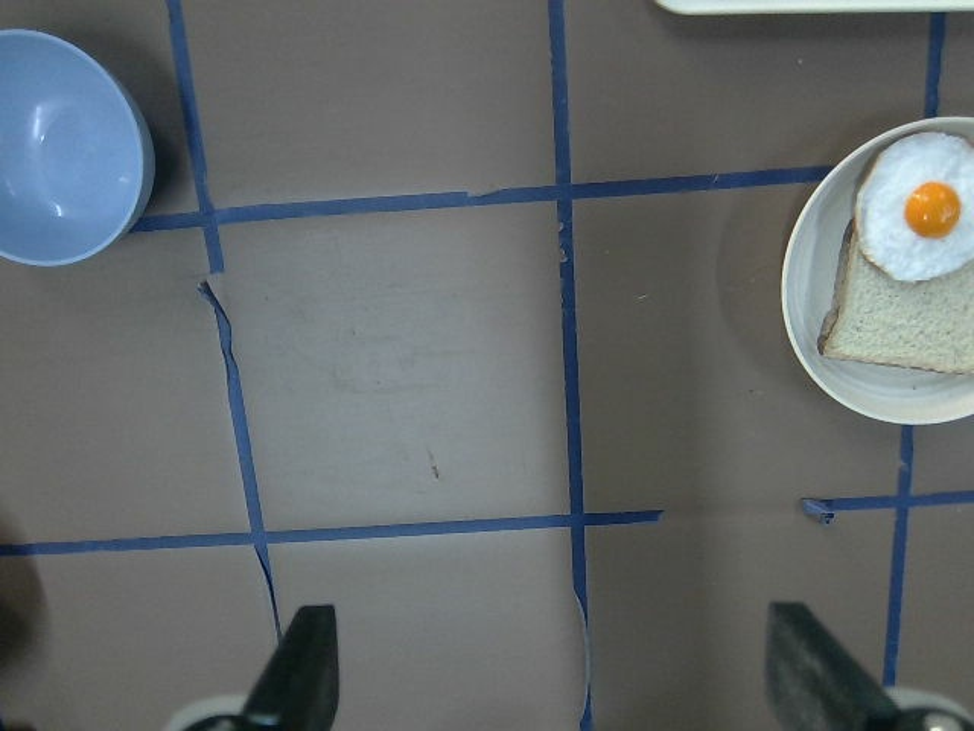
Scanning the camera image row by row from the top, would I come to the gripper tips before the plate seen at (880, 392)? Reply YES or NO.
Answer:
NO.
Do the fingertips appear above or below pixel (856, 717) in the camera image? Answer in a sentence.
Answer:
The fingertips appear above pixel (856, 717) in the camera image.
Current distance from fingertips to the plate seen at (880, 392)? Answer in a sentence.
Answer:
The Euclidean distance from the gripper fingertips to the plate seen at (880, 392) is 0.414 meters.
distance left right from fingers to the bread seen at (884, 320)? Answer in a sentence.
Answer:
To be in line with the bread seen at (884, 320), the fingertips should slide 0.246 meters right.
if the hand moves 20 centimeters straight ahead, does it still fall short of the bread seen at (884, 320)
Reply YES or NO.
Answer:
YES
